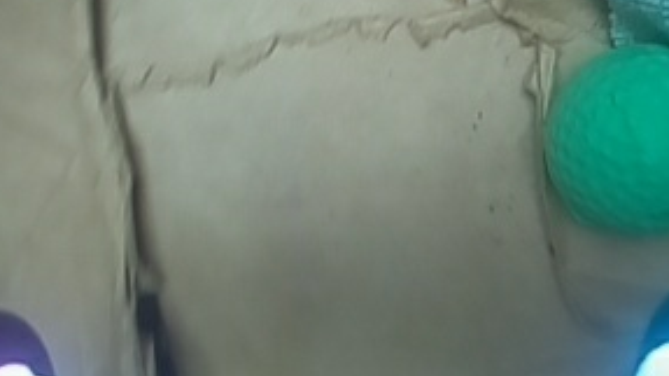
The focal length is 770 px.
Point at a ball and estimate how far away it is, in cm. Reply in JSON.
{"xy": [644, 145], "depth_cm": 14.9}
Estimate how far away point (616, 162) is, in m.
0.15
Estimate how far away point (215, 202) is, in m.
0.20
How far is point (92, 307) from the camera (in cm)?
19.6
